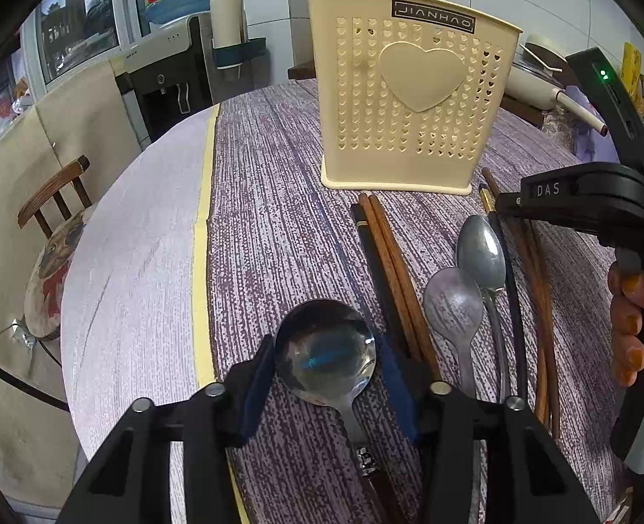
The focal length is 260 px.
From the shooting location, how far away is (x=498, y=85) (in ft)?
0.38

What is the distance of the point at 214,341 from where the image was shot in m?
0.13

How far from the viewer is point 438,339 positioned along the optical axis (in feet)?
0.40

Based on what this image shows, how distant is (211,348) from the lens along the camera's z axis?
0.12 m

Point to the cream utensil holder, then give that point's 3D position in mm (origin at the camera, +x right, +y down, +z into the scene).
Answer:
(408, 101), at (55, -105, 140)

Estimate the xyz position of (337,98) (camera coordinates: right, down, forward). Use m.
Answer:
(0.009, -0.105, 0.145)

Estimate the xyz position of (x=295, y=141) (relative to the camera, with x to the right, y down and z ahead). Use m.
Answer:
(-0.029, -0.131, 0.263)

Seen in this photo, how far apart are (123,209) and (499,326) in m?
0.34

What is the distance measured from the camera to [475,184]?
0.21m

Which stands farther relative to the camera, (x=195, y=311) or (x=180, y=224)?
(x=180, y=224)

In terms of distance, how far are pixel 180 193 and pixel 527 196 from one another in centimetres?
27.6

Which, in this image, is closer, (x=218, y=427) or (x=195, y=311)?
(x=218, y=427)

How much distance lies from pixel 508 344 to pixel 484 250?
0.06 meters

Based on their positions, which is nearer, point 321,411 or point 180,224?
point 321,411

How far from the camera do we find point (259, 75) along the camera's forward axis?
734 millimetres

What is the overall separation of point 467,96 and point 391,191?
0.10 meters

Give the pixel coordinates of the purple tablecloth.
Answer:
(263, 242)

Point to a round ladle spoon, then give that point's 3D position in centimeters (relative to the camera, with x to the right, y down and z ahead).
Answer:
(326, 352), at (0.2, 3.7, 10.5)

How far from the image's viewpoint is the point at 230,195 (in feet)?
0.68

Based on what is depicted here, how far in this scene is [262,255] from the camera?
164 mm
